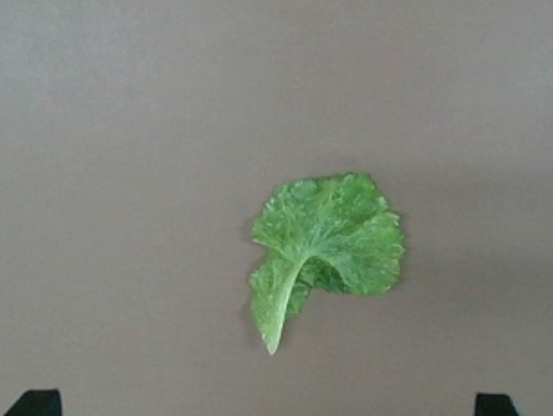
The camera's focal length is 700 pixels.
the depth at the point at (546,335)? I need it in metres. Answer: 0.647 m
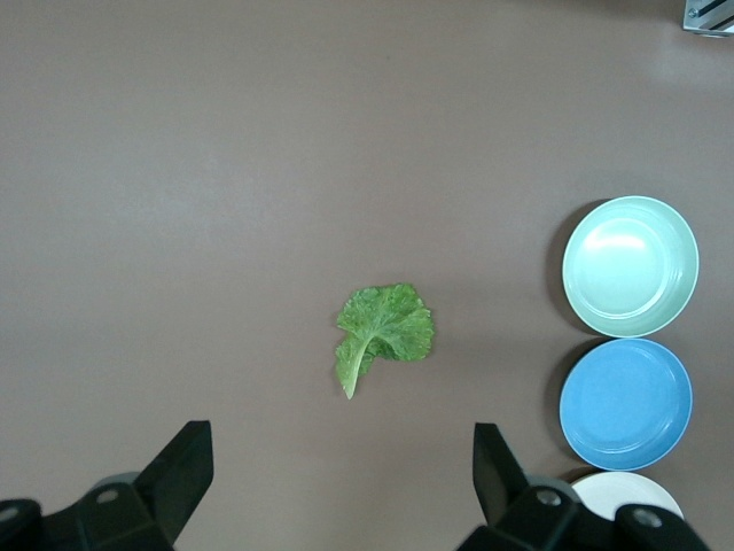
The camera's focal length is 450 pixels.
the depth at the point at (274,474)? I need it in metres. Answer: 0.640 m
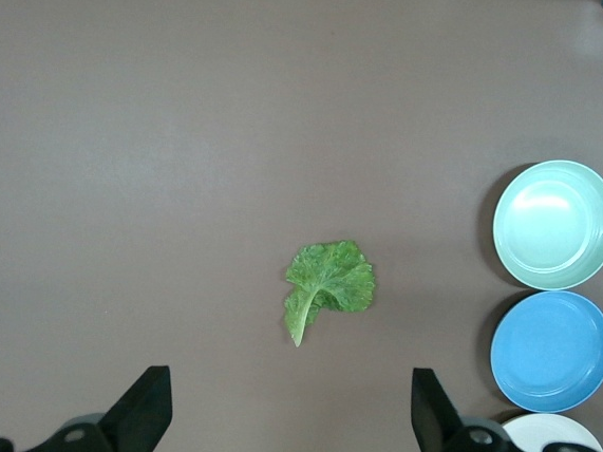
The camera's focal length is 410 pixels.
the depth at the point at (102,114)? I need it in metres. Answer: 0.602 m
